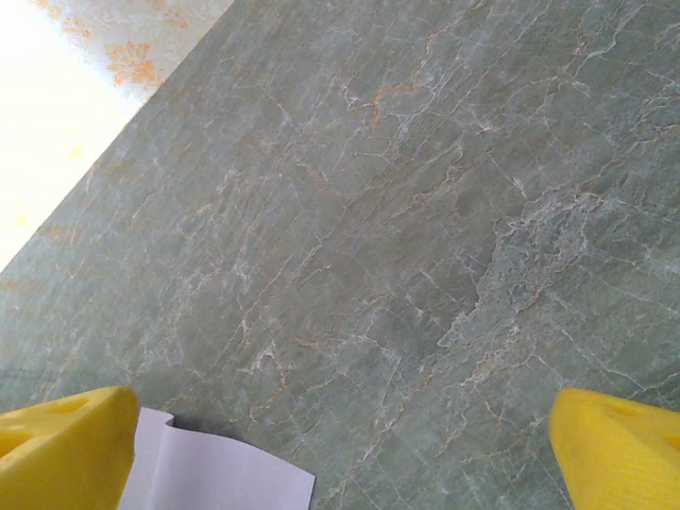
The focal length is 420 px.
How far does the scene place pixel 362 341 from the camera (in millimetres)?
225

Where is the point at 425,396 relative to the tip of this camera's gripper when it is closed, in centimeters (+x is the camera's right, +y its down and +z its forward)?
(3.8, 3.4, 10.3)

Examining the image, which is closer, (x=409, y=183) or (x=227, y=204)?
(x=409, y=183)

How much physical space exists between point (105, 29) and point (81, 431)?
0.474m

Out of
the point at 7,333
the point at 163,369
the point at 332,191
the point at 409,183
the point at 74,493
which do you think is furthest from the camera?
the point at 7,333

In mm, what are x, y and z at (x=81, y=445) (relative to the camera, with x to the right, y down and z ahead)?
(-48, 35, 75)

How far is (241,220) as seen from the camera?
0.317 metres

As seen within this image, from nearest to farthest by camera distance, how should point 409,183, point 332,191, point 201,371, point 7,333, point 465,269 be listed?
1. point 465,269
2. point 409,183
3. point 332,191
4. point 201,371
5. point 7,333

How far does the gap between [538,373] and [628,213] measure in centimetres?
7.6

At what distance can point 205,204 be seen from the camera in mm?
352

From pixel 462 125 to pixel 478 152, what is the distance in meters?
0.021

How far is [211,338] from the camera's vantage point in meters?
0.296

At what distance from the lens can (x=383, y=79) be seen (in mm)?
275

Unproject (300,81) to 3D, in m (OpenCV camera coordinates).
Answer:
(-0.035, -0.134, 0.327)

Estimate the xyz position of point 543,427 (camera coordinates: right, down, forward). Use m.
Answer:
(0.080, 0.071, 0.166)

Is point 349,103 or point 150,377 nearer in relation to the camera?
point 349,103

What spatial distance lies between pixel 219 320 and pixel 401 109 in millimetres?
190

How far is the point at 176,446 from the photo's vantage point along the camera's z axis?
0.284 metres

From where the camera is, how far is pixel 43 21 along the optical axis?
1.311 feet

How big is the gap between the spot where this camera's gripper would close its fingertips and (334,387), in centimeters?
13.9

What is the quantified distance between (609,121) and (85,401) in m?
0.219

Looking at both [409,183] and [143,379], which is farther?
[143,379]

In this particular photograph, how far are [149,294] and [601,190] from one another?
342 mm

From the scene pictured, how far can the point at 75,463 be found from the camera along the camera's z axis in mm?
74

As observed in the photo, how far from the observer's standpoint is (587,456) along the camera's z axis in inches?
3.19

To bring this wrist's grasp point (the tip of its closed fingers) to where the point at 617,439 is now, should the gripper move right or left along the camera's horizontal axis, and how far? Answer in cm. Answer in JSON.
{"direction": "right", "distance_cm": 4.8}

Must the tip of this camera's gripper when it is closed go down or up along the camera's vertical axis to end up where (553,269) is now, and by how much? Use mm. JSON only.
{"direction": "up", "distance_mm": 27}
